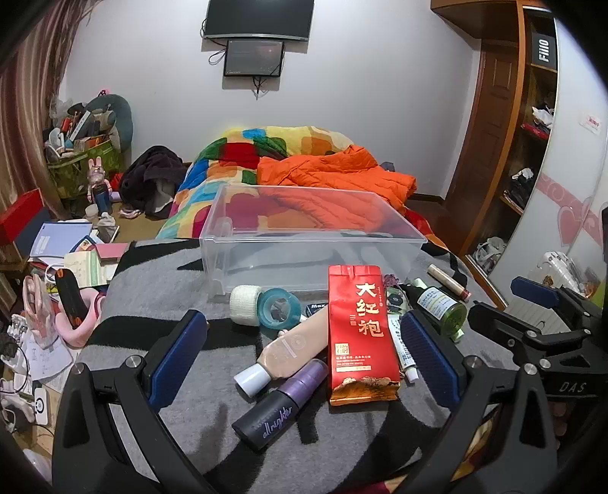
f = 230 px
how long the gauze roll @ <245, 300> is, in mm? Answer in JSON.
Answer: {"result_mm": 37}
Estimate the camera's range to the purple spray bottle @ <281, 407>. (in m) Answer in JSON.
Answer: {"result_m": 0.129}
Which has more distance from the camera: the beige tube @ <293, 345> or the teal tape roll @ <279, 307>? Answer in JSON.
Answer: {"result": "teal tape roll"}
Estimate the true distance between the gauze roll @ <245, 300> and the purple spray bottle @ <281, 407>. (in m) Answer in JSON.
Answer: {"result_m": 0.100}
